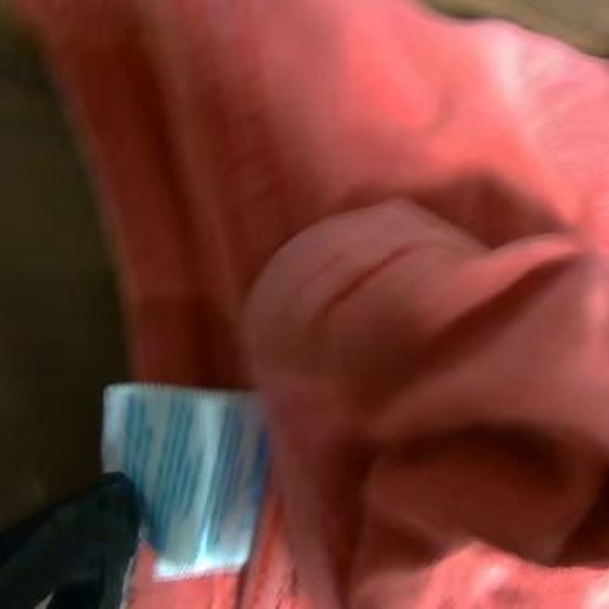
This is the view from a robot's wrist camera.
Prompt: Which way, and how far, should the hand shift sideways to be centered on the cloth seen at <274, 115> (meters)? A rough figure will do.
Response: left 0.02 meters

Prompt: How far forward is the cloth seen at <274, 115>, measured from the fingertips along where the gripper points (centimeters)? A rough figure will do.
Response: about 3 centimeters

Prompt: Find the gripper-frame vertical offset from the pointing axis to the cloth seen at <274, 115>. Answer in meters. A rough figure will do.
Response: up 0.06 meters

